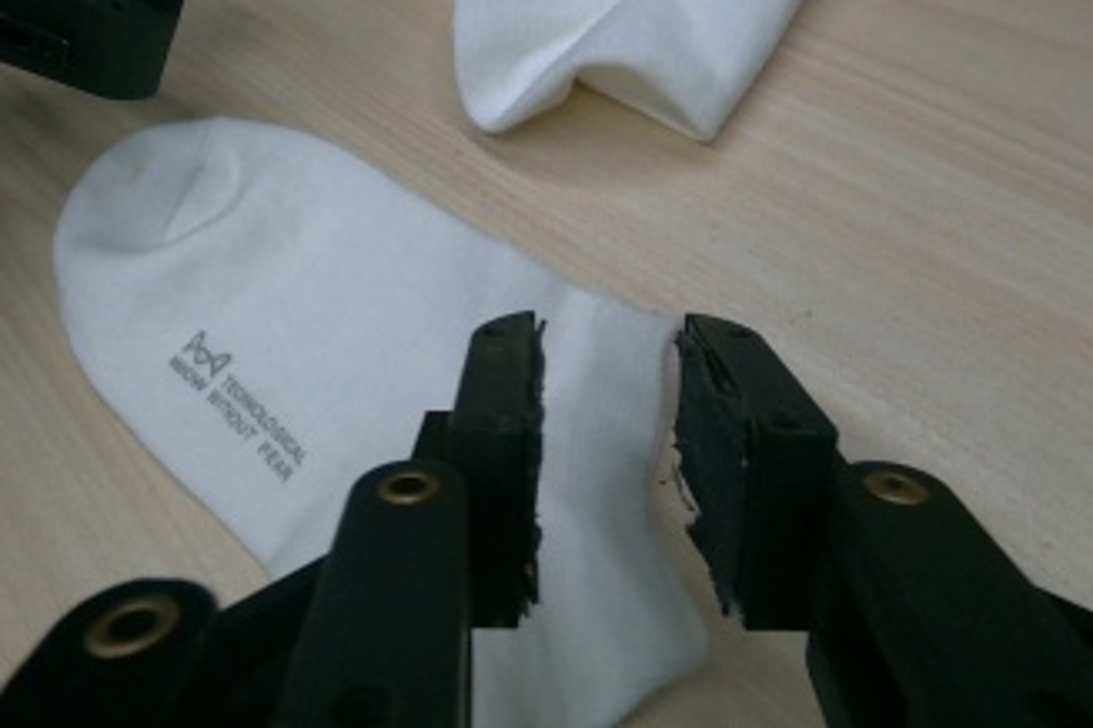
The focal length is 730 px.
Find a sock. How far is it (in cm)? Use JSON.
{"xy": [643, 11], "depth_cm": 16.3}
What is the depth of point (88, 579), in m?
0.145
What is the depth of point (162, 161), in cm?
18.9
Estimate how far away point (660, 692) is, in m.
0.118
